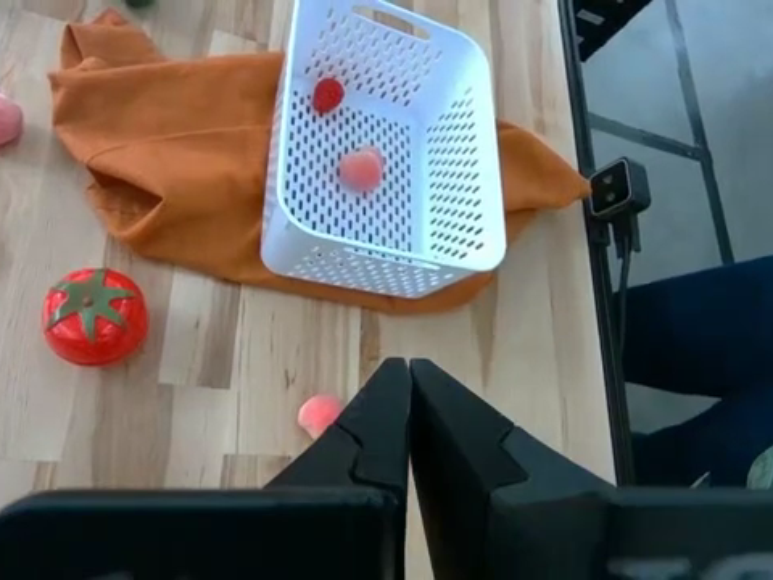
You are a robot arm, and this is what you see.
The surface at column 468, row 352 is 0 millimeters above the table.
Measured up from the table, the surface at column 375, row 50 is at 53 millimeters.
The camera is 348 millimeters above the table.
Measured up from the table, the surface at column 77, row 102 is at 20 millimeters.
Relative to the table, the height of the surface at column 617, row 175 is 46 millimeters.
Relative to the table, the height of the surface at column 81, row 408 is 0 millimeters.
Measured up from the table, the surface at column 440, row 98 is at 41 millimeters.
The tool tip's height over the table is 250 millimeters.
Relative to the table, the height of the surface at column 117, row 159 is 35 millimeters.
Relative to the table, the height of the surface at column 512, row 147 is 34 millimeters.
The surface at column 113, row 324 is 49 millimeters above the table.
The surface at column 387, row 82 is 29 millimeters above the table.
